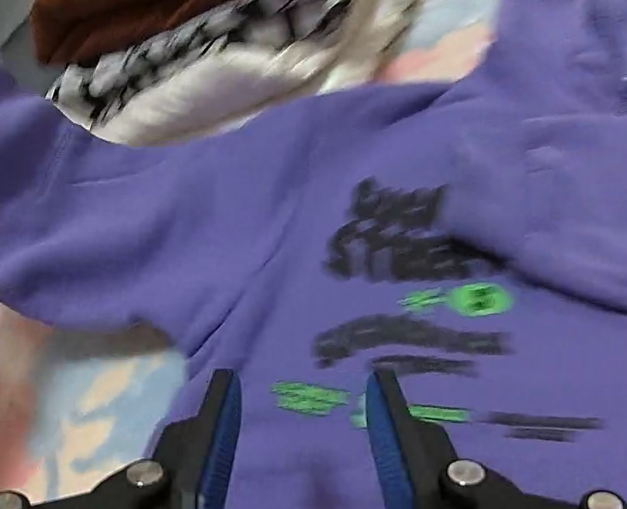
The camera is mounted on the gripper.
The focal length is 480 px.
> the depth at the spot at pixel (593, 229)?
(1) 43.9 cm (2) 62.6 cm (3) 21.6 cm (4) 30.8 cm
3
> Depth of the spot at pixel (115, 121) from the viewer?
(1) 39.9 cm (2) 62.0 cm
1
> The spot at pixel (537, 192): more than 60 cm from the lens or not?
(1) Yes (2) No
2
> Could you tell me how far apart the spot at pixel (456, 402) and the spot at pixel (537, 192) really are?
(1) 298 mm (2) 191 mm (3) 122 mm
3
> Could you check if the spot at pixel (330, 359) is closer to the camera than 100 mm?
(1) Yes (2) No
2
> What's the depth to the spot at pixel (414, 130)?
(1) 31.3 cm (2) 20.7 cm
1
